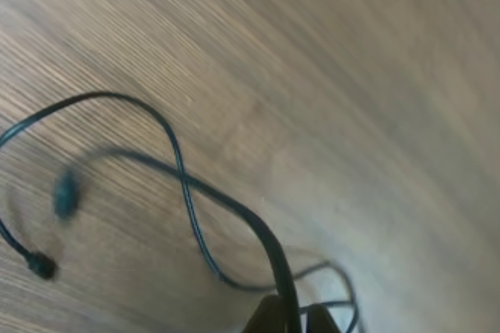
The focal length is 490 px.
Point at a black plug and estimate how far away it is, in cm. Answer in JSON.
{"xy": [65, 199], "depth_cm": 27.3}
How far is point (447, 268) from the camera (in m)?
0.458
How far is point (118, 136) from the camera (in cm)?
28.4
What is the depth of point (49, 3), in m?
0.257
